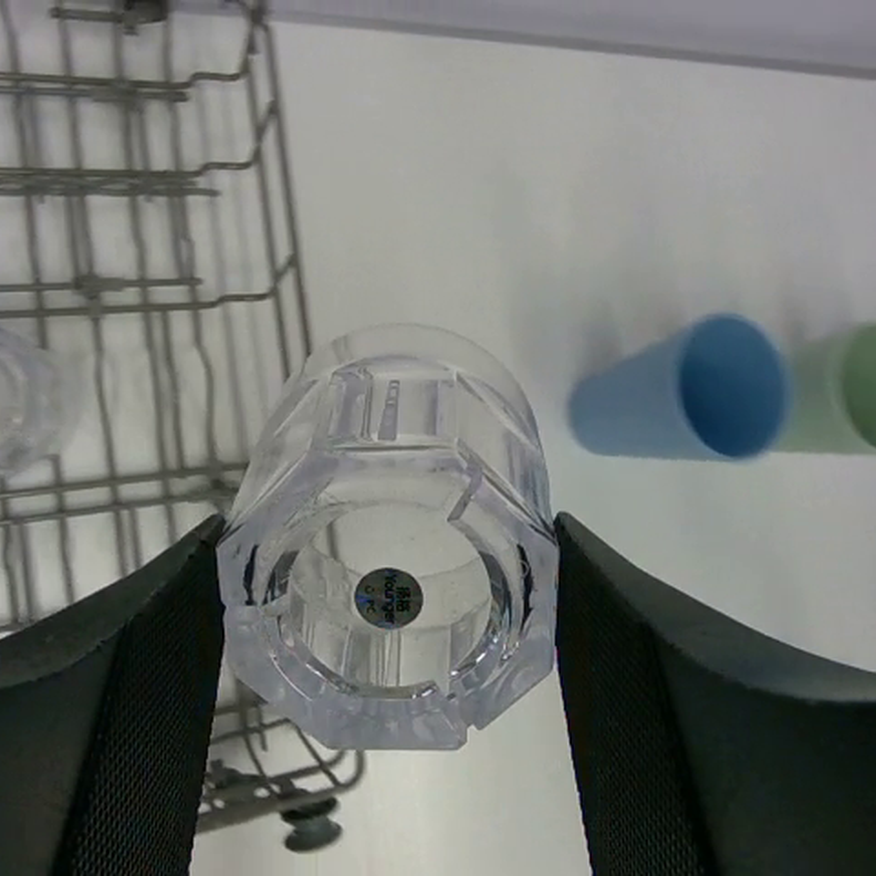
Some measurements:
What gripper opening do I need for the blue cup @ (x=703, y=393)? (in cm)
About 7.4 centimetres, judging by the image.
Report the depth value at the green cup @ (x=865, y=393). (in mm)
About 488 millimetres from the camera.
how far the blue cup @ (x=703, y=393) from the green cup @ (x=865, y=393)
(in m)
Around 0.122 metres, point to point.
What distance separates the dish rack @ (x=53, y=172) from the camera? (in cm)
Looks like 41.5 centimetres.
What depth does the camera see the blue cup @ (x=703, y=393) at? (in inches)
About 18.5 inches from the camera.
